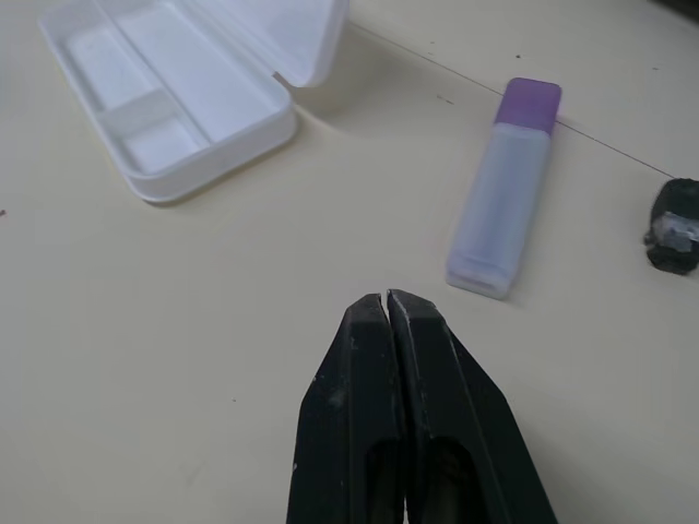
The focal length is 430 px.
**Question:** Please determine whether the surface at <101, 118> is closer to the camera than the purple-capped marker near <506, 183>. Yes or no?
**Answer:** No.

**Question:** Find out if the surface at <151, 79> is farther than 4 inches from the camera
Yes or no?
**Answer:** Yes.

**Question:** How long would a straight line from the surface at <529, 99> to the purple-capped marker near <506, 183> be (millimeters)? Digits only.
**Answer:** 62

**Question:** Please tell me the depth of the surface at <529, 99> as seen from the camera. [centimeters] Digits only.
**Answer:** 23.8

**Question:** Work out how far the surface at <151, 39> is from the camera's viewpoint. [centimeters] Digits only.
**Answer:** 29.7

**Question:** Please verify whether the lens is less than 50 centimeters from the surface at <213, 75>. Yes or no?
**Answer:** Yes.

